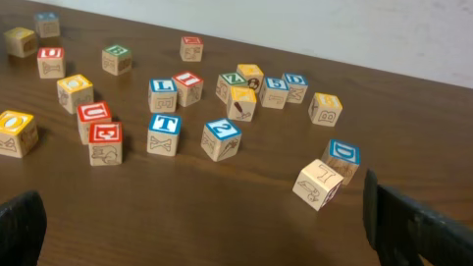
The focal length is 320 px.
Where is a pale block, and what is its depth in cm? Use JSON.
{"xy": [163, 130], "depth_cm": 31.2}
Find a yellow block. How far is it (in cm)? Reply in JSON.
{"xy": [9, 124], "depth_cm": 29.0}
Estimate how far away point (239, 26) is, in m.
0.588
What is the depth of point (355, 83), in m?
0.528
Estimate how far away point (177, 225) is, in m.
0.263
